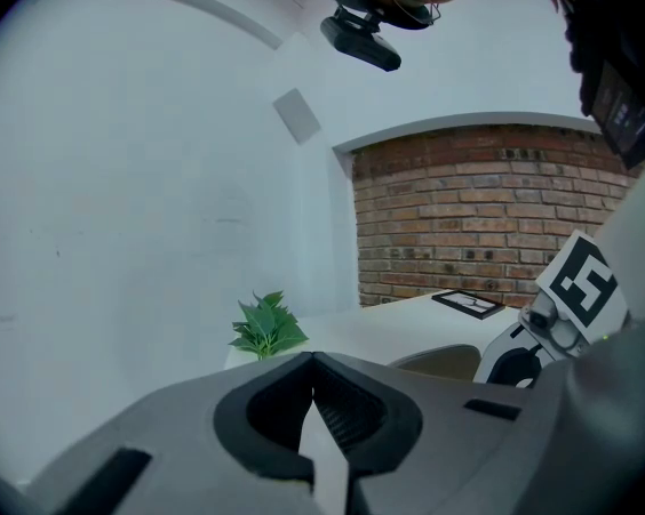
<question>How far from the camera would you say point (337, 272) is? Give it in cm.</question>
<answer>~76.0 cm.</answer>
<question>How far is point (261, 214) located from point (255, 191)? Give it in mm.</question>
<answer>~86 mm.</answer>
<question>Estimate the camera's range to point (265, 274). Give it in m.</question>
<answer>~0.611 m.</answer>
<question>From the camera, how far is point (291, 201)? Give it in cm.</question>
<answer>~72.6 cm.</answer>
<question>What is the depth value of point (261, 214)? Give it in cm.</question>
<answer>~60.1 cm.</answer>
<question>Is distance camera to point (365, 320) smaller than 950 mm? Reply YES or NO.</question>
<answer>YES.</answer>
